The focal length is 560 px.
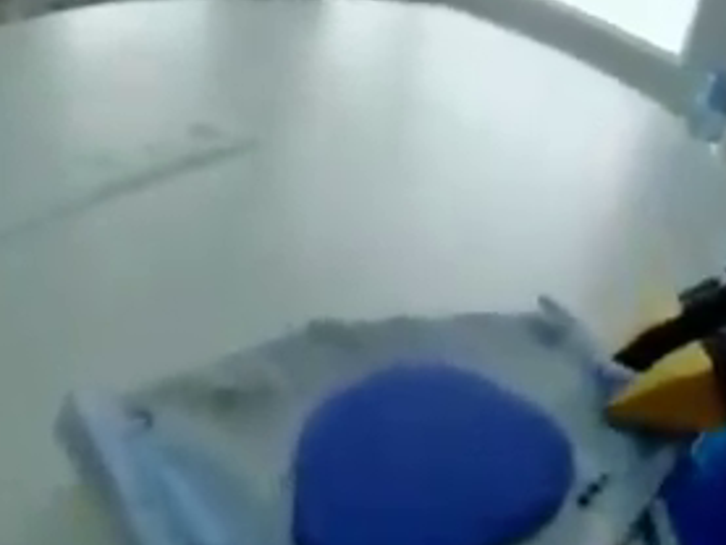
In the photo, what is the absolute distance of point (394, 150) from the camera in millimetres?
424

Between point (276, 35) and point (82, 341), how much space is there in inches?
25.33

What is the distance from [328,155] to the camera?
0.38 m

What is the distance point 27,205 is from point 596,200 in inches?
17.45

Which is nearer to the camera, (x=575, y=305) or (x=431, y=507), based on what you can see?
(x=431, y=507)

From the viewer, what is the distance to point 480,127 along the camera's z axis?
0.55 m

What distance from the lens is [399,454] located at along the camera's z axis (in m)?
0.17

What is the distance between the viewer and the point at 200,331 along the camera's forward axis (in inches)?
8.25

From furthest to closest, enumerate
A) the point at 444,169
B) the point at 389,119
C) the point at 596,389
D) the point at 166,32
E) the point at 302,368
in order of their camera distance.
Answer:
1. the point at 166,32
2. the point at 389,119
3. the point at 444,169
4. the point at 596,389
5. the point at 302,368

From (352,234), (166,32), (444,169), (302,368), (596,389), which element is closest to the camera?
(302,368)

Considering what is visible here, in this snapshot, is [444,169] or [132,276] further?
[444,169]

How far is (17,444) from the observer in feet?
0.48

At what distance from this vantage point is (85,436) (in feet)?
0.44

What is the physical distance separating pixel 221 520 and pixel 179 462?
0.02 meters

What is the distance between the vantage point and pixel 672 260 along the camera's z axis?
1.397 feet

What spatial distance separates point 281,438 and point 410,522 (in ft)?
0.15

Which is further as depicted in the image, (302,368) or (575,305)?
(575,305)

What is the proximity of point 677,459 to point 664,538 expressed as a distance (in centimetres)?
3.4

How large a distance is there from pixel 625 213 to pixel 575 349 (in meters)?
0.30

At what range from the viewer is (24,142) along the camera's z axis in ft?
1.05

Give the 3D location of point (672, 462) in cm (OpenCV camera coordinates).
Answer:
(13.2, 6.7, 19.4)

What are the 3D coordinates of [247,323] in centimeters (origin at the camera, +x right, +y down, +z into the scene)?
(-4.6, 2.0, 22.0)

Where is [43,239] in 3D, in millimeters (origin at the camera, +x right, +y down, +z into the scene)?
(-150, -21, 235)
